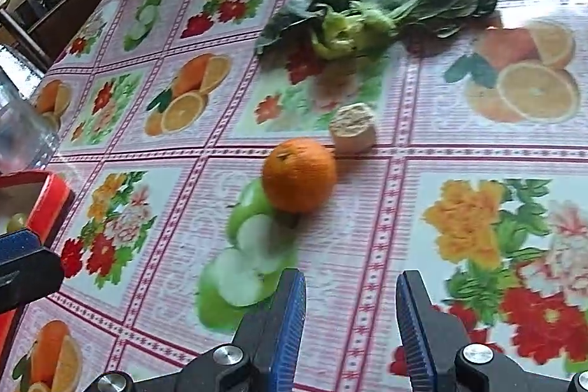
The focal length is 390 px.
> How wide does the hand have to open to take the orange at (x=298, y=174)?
35 mm or so.
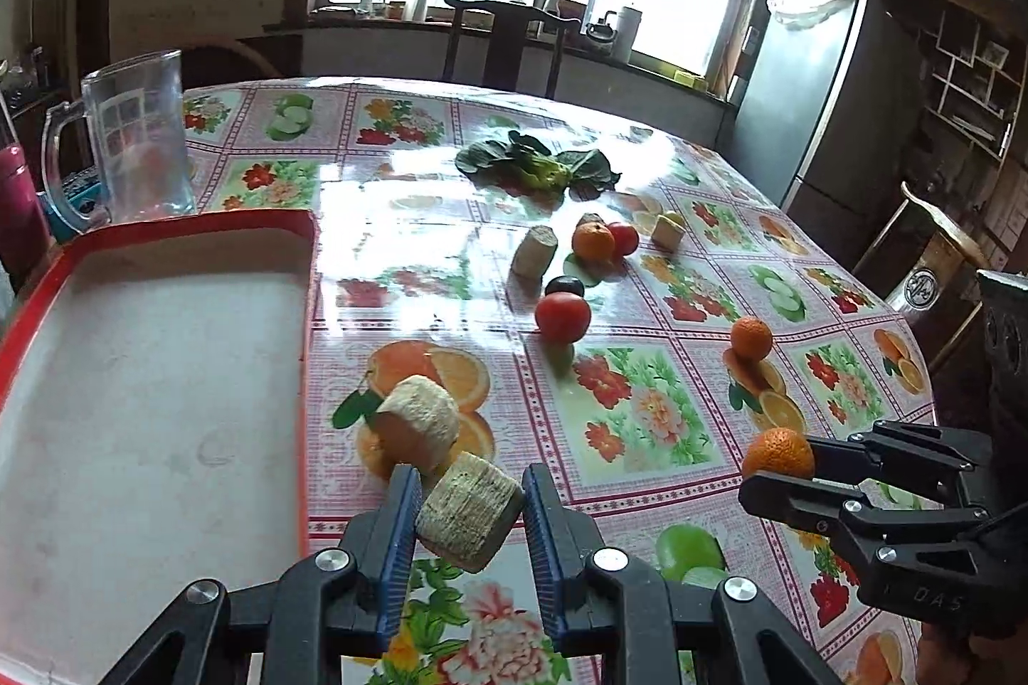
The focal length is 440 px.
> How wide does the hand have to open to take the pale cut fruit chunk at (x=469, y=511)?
23 mm or so.
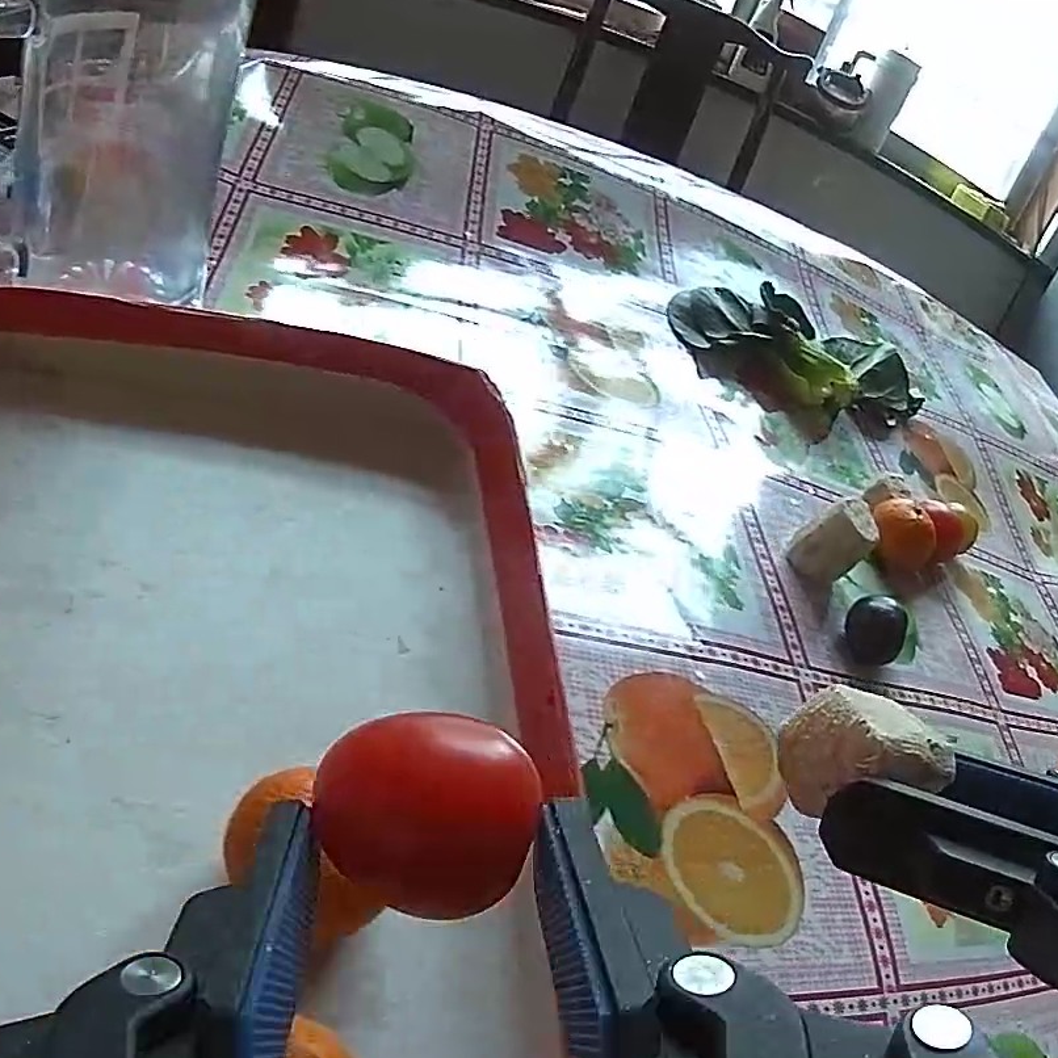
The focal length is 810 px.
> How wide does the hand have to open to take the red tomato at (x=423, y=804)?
32 mm or so.
